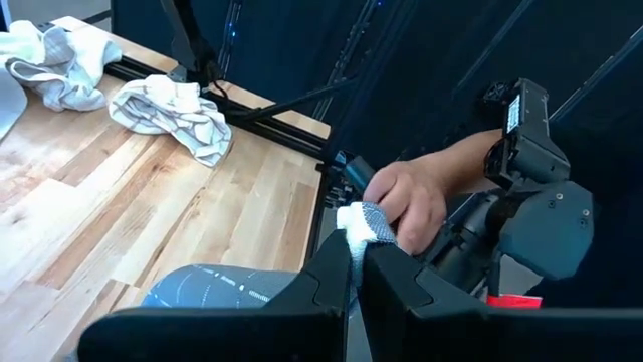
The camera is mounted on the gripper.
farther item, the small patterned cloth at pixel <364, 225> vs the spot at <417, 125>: the spot at <417, 125>
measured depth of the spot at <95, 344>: 3.4 centimeters
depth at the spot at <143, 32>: 151.8 centimeters
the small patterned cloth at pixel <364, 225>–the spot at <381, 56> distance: 58.0 centimeters
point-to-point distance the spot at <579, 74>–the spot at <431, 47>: 60.6 centimeters
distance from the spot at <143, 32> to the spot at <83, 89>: 110.7 centimeters
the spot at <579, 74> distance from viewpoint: 131.0 centimeters
